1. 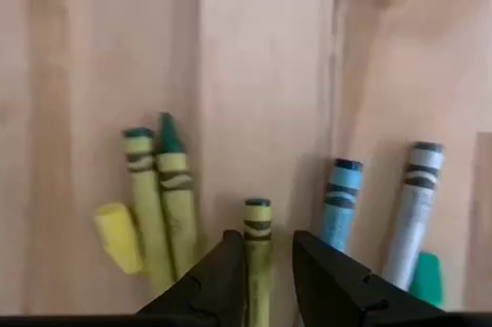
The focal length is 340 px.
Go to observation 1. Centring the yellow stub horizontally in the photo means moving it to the right.
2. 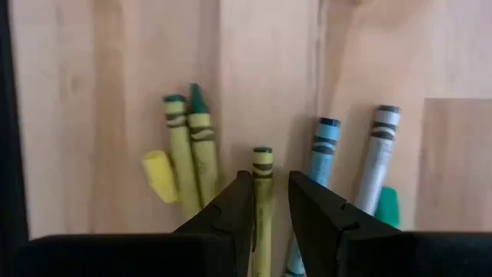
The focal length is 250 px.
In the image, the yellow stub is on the left.
